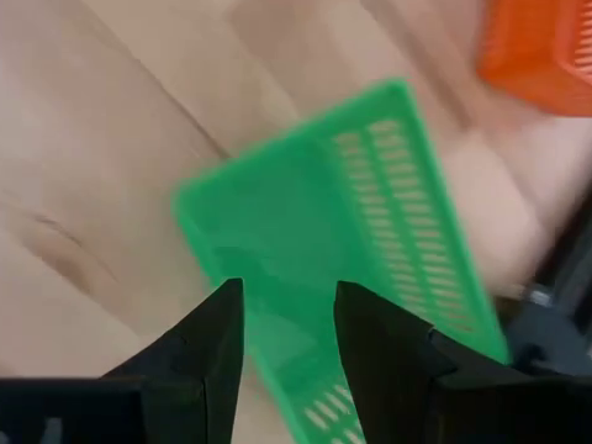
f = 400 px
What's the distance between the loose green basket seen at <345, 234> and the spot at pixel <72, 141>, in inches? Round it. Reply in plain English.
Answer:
A string stretched from the loose green basket seen at <345, 234> to the spot at pixel <72, 141> would measure 6 inches.
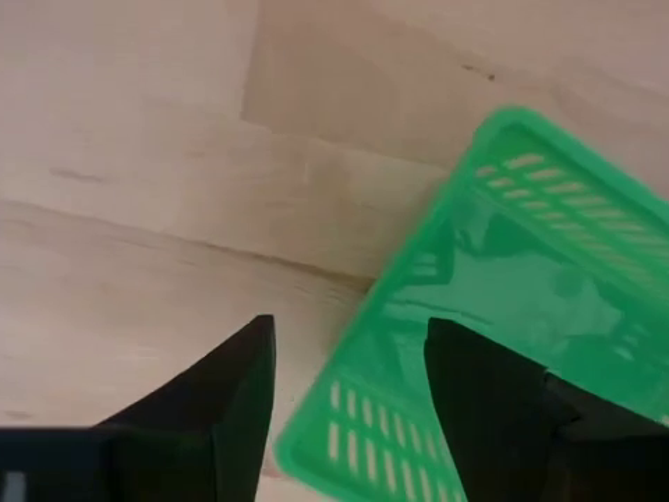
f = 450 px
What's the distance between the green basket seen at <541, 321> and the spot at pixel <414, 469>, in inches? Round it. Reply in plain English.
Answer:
A string stretched from the green basket seen at <541, 321> to the spot at pixel <414, 469> would measure 3 inches.
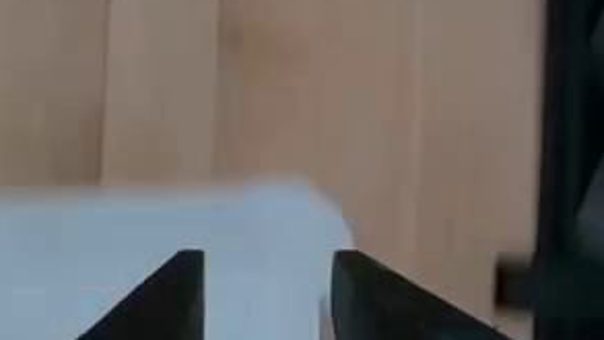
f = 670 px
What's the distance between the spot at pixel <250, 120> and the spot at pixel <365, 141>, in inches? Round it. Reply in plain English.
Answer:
A string stretched from the spot at pixel <250, 120> to the spot at pixel <365, 141> would measure 2 inches.
